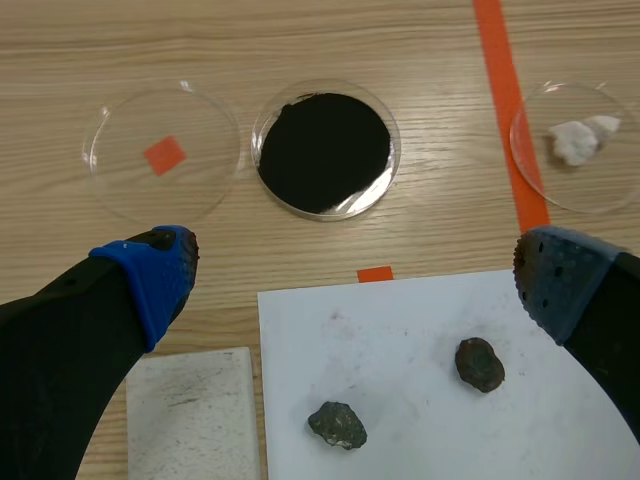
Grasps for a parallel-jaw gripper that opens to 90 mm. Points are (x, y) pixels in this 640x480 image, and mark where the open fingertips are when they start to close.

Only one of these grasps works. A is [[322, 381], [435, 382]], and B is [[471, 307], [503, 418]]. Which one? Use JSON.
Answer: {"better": "B", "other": "misses"}

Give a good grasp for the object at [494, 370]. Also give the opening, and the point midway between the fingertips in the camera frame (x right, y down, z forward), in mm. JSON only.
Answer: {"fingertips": [[438, 369], [511, 359]], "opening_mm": 41, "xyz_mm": [82, 64, 213]}

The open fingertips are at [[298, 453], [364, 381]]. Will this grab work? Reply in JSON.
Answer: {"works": true}

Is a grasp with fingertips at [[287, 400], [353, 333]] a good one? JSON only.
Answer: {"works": false, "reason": "misses"}

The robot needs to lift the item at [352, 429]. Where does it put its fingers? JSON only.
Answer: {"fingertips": [[308, 455], [368, 393]]}

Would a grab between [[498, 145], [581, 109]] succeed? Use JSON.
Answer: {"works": false, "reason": "slips"}

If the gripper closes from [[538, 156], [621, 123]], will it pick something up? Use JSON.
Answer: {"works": true}

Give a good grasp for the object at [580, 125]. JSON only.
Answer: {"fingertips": [[567, 110], [597, 178]]}

